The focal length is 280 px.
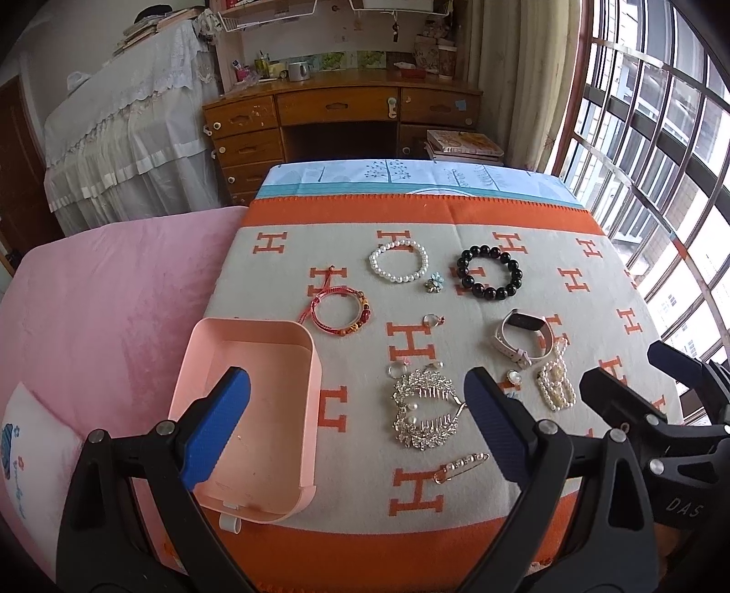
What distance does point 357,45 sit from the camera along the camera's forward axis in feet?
3.67

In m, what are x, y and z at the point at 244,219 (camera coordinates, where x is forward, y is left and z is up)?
(0.425, 0.186, 0.109)

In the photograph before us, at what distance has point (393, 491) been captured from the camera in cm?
18.8

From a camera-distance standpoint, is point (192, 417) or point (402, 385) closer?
point (192, 417)

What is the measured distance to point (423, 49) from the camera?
1.03m

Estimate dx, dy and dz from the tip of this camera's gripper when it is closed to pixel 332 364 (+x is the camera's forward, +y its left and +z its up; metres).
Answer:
(0.138, 0.025, -0.042)

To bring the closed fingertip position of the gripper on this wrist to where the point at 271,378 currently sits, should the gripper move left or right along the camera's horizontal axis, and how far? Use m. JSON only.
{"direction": "left", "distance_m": 0.085}

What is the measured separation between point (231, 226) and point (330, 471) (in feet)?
1.93

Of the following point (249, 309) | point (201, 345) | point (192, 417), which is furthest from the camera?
point (249, 309)

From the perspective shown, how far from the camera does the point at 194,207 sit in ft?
3.94

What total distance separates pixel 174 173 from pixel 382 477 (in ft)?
4.69

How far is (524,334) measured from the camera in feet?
0.90

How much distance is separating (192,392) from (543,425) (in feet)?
0.92

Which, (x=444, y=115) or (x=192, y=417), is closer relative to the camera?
(x=192, y=417)

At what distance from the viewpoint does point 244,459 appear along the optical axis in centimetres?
20.4

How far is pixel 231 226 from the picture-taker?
618mm

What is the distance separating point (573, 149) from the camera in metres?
0.71

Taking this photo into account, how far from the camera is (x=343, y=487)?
0.631ft

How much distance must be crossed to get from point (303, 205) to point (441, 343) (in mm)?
305

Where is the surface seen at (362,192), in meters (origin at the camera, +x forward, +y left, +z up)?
(0.456, -0.007, 0.157)

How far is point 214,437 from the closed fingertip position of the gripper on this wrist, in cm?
7.5

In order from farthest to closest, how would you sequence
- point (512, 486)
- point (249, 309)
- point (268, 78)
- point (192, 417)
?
point (268, 78) → point (249, 309) → point (512, 486) → point (192, 417)

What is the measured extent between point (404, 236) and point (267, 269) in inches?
7.54

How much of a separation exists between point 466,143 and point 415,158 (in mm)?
306

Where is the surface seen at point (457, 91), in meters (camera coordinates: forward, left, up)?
(0.877, -0.399, 0.782)

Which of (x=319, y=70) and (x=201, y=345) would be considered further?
(x=319, y=70)

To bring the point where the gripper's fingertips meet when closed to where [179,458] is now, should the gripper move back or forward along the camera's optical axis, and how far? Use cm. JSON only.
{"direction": "back", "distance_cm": 7.2}
